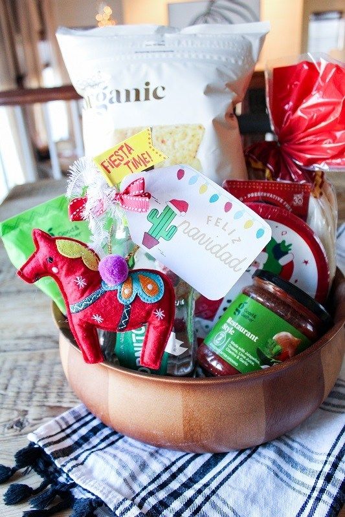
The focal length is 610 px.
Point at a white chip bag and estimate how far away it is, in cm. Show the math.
Pixel: (166, 88)
Edge pixels: (66, 66), (235, 103)
Span in the image = √((235 − 66)² + (103 − 66)²) = 173 px
Actual span ≈ 18.7 cm
Distance = focal length × actual span / span in the image = 610 × 18.7 / 173 = 65.9 cm
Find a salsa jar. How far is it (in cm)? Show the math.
Pixel: (262, 327)
Edge pixels: (199, 362), (312, 299)
Span in the image = √((312 − 199)² + (362 − 299)²) = 129 px
Actual span ≈ 11.9 cm
Distance = focal length × actual span / span in the image = 610 × 11.9 / 129 = 56.3 cm
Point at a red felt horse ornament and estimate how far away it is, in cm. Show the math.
Pixel: (104, 296)
Edge pixels: (34, 253), (167, 338)
Span in the image = √((167 − 34)² + (338 − 253)²) = 158 px
Actual span ≈ 13.4 cm
Distance = focal length × actual span / span in the image = 610 × 13.4 / 158 = 51.7 cm
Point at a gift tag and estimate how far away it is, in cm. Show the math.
Pixel: (197, 228)
Edge pixels: (127, 176), (247, 267)
Span in the image = √((247 − 127)² + (267 − 176)²) = 151 px
Actual span ≈ 13.9 cm
Distance = focal length × actual span / span in the image = 610 × 13.9 / 151 = 56.2 cm
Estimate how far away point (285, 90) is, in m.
0.693
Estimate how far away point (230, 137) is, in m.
0.676
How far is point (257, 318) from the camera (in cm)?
55.0
